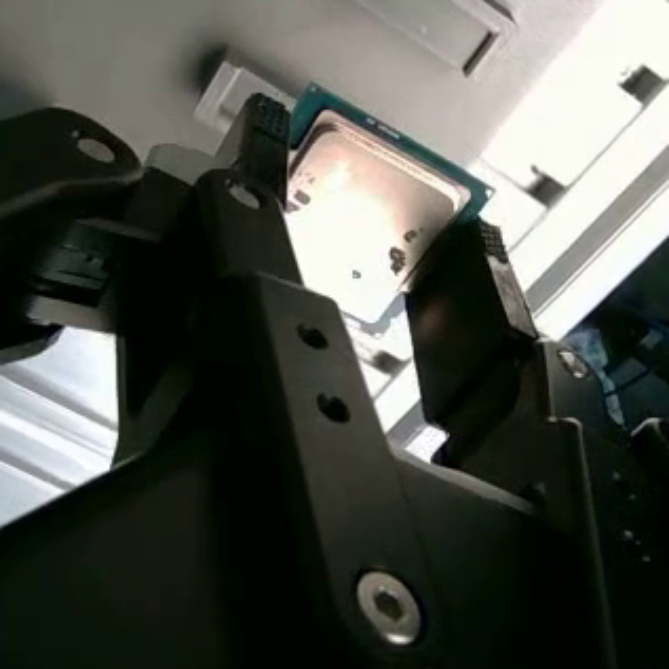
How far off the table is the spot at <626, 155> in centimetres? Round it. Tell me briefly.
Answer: Its height is 0 centimeters.
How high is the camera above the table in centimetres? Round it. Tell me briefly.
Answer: The camera is at 22 centimeters.
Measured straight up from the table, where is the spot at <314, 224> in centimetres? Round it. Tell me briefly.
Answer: Its height is 9 centimeters.
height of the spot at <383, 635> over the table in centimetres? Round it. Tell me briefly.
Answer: Its height is 18 centimeters.
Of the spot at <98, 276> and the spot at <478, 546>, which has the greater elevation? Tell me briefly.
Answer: It's the spot at <478, 546>.
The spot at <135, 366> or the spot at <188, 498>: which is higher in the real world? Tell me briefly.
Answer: It's the spot at <188, 498>.
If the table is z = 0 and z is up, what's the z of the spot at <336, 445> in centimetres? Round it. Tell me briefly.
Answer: Its height is 17 centimeters.
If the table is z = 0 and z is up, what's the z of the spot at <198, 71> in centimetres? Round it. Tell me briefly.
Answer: Its height is 0 centimeters.
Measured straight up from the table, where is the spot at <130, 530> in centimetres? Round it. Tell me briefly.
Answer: It's 17 centimeters up.
